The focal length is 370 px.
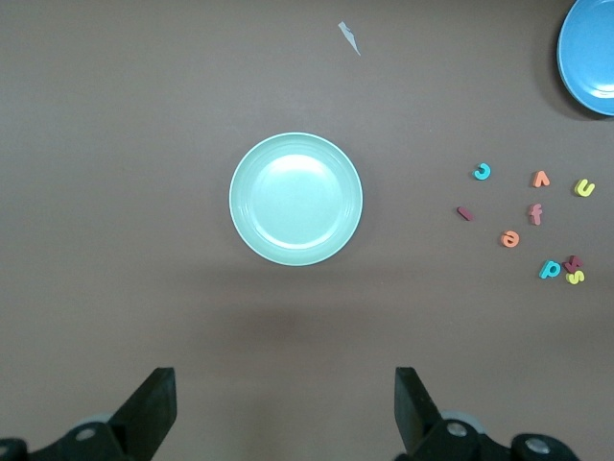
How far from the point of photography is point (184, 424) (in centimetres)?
62.0

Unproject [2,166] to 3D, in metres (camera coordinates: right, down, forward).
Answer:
(-0.464, -0.103, 0.556)

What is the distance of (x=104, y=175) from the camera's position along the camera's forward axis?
562mm

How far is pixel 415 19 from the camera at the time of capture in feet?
1.786

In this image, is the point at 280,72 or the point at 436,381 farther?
the point at 436,381

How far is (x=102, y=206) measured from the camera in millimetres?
568

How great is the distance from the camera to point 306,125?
0.561m

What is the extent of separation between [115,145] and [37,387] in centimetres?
41.7

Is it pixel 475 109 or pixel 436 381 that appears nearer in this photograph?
pixel 475 109

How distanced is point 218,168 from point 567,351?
0.648 meters

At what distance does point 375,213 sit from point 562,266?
1.057 feet

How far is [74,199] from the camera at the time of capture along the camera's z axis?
0.565 meters

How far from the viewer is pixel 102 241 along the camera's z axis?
57.6 centimetres

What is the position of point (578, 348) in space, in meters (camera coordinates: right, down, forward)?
(0.453, 0.191, 0.620)

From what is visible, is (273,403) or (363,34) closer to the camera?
(363,34)

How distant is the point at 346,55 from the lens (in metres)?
0.549

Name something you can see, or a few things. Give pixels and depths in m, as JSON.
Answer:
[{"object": "green plate", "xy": [295, 199], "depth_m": 0.570}]

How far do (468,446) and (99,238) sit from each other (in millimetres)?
606
